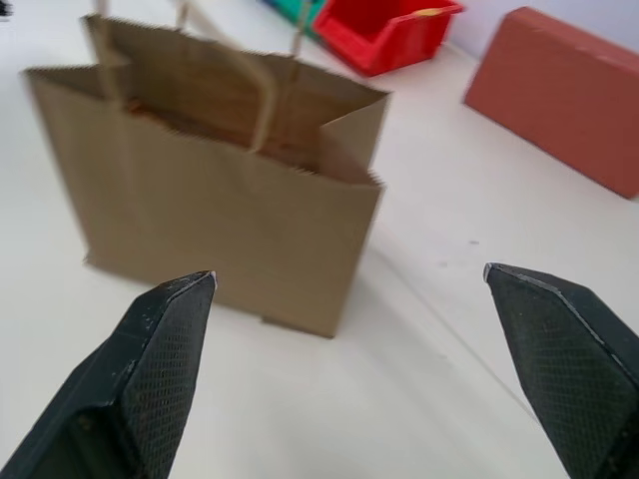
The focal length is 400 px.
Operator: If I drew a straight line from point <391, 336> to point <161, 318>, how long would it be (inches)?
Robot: 9.5
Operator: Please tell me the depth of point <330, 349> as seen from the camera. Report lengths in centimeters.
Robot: 27.3
